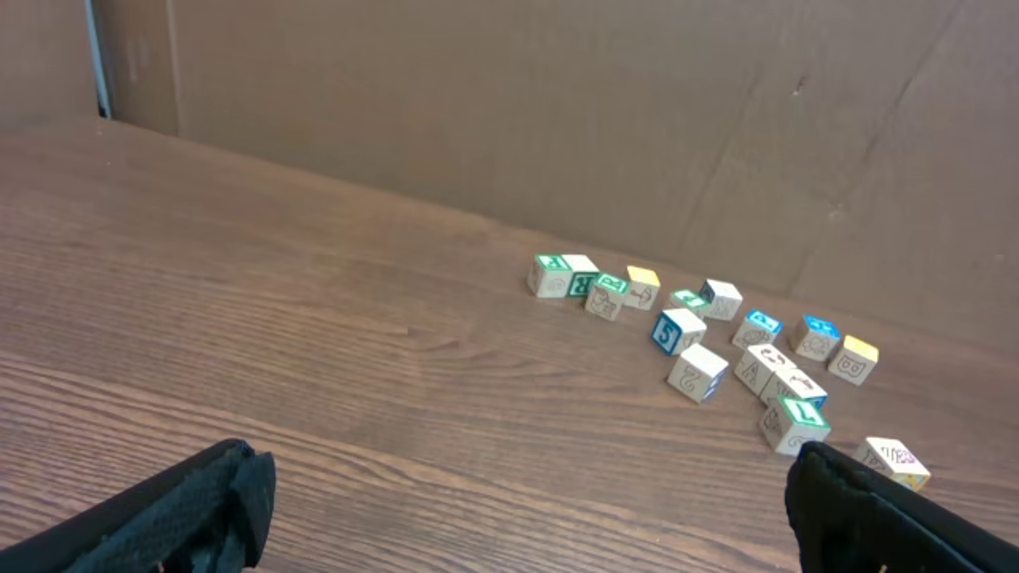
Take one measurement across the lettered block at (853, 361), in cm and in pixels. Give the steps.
Real span: about 3.9 cm
Edges: (843, 379), (864, 343)
Apparent span = sqrt((864 - 843)^2 + (379 - 343)^2) = 42 px
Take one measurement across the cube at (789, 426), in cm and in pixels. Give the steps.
Real span: about 4.2 cm
Edges: (767, 440), (818, 409)
Apparent span = sqrt((818 - 767)^2 + (440 - 409)^2) = 60 px
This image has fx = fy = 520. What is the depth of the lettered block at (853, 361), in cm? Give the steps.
Distance from the camera = focal length * real span / apparent span = 520 * 3.9 / 42 = 48.3 cm
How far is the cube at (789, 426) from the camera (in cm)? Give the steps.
Distance from the camera = focal length * real span / apparent span = 520 * 4.2 / 60 = 36.4 cm
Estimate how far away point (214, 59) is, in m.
0.610
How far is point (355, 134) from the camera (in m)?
0.619
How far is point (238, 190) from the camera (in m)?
0.536
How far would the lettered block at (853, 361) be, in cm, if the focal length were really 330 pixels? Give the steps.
Distance from the camera = focal length * real span / apparent span = 330 * 3.9 / 42 = 30.6 cm
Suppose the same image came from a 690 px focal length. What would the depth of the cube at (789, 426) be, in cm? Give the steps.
Distance from the camera = focal length * real span / apparent span = 690 * 4.2 / 60 = 48.3 cm
